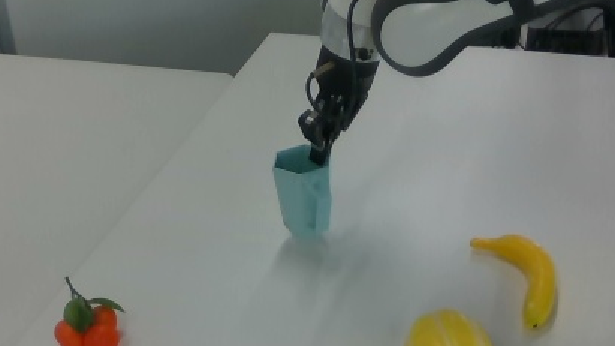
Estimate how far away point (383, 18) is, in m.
0.947
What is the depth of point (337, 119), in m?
1.172
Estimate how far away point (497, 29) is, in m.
0.908
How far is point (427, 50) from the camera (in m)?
0.938
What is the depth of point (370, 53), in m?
1.080
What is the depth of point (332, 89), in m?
1.126
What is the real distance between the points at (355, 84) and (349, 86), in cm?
0.7
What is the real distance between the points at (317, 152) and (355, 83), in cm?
13.0
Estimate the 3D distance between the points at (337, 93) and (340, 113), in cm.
3.8
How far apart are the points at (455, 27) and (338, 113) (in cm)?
26.0
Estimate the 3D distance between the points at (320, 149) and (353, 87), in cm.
11.7
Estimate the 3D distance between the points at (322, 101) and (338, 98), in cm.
2.3
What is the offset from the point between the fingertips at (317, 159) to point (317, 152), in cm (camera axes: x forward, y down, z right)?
-2.7, -0.6, -0.3
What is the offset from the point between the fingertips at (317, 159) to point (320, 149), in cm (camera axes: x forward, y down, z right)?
-3.2, -1.0, 0.1
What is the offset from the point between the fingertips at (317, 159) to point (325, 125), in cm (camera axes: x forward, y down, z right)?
-5.9, -3.7, 0.3
